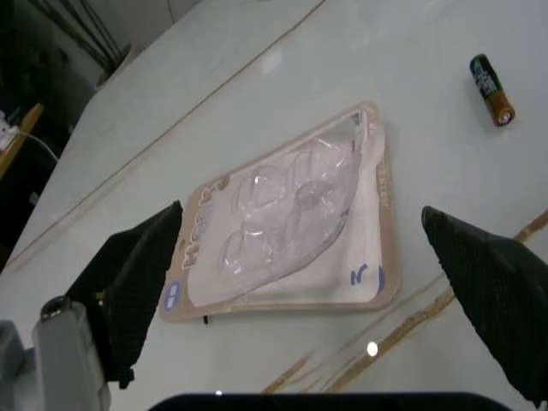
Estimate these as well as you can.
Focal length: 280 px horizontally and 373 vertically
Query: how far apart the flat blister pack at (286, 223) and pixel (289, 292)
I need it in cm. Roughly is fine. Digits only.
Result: 4
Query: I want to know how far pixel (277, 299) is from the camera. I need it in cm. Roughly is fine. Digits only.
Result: 17
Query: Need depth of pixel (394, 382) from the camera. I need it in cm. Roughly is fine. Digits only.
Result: 13
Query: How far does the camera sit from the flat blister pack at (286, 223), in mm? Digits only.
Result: 198
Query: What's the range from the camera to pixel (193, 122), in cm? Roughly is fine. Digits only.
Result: 35
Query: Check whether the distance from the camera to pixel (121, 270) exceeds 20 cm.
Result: No.
